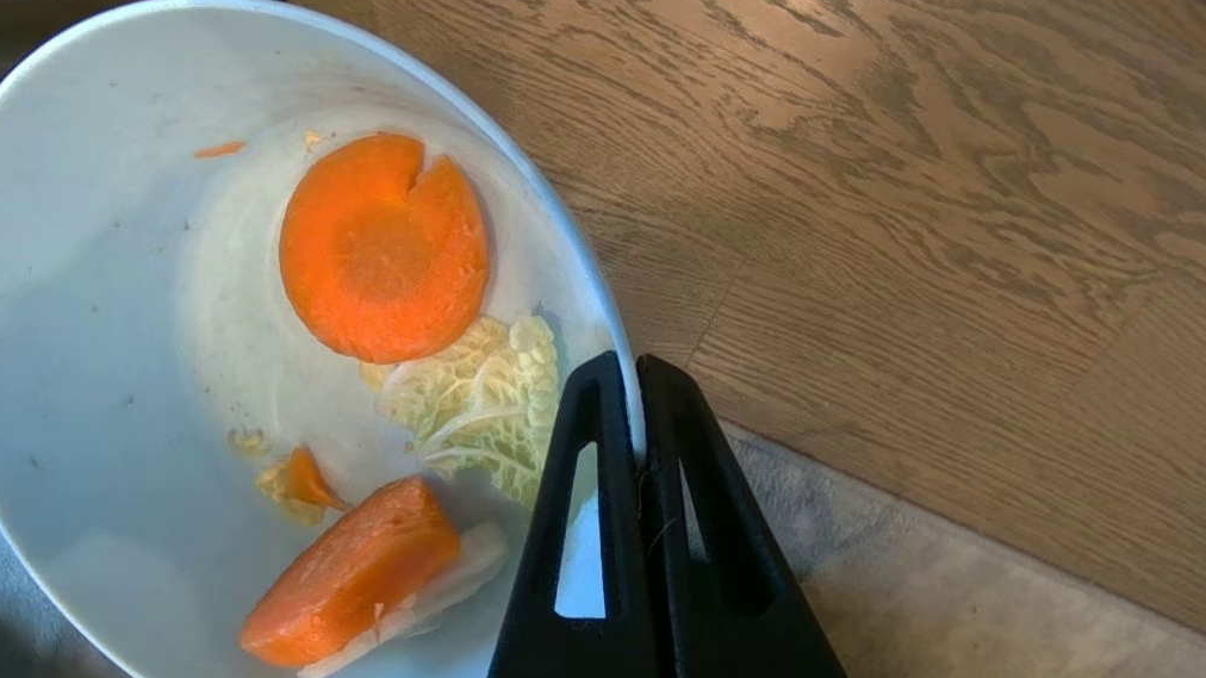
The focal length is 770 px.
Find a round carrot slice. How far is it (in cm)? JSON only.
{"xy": [384, 246], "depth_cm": 13.6}
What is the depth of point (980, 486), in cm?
70.2
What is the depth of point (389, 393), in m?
0.151
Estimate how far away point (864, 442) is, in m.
0.692
